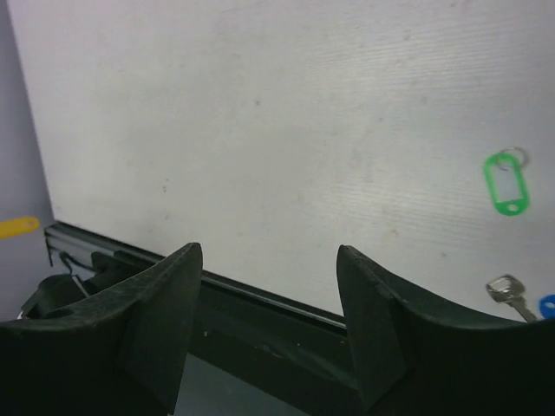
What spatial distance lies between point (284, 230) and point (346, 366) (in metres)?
0.17

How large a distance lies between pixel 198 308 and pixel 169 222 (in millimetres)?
135

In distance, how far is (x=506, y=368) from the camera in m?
0.05

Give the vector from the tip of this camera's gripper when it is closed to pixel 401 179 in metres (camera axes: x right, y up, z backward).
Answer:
(0.112, 0.042, -0.148)

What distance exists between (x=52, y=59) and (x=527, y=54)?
0.65 m

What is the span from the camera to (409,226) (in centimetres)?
30.3

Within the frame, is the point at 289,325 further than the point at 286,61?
Yes

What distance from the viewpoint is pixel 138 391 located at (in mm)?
78

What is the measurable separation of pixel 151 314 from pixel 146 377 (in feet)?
0.05

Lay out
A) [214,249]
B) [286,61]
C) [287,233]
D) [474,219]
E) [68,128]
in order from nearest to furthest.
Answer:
[474,219] < [286,61] < [287,233] < [214,249] < [68,128]

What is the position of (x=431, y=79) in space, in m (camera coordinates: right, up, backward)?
(0.122, 0.100, -0.265)

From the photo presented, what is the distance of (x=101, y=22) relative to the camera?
0.47m

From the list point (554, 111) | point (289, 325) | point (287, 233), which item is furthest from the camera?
point (289, 325)

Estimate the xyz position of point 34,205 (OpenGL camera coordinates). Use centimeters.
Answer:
(-50.6, 0.2, -70.8)

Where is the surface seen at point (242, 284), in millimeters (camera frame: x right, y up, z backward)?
(-43, -101, -443)

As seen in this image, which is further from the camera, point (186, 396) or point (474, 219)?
point (186, 396)

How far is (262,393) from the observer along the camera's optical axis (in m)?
0.47

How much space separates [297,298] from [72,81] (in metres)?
0.49

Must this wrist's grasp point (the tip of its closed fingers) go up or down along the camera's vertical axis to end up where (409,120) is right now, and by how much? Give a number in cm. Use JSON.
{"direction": "up", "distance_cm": 9.0}

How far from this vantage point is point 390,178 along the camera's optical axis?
11.88 inches

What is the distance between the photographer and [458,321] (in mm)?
63

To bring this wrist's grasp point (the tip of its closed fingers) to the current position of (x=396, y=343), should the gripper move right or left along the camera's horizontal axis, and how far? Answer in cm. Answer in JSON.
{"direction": "right", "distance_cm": 3.1}

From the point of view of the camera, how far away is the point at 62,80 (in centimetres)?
55.6

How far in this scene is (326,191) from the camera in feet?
1.12

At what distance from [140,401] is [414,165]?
0.27m

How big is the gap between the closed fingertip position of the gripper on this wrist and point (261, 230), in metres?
0.25

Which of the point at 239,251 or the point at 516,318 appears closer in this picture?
the point at 516,318
